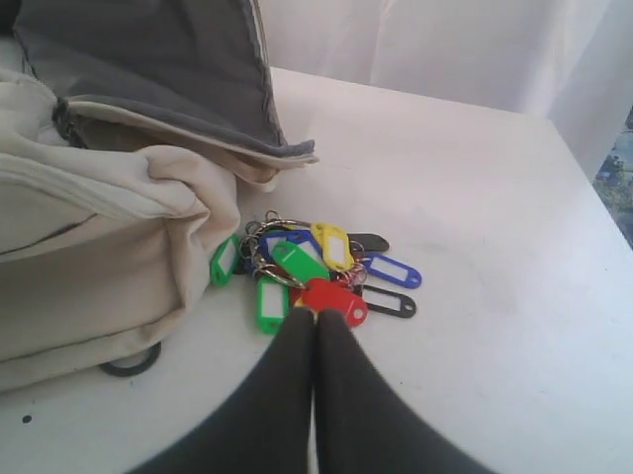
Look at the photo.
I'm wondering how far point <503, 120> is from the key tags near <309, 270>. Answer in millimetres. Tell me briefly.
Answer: Around 449 millimetres, point to point.
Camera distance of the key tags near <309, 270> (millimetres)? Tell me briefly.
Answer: The depth is 340 millimetres.
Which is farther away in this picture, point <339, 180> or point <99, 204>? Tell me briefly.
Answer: Point <339, 180> sits farther back.
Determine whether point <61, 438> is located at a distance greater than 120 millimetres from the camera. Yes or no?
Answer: Yes
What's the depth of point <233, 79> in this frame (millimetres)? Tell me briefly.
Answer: It's roughly 478 millimetres from the lens.
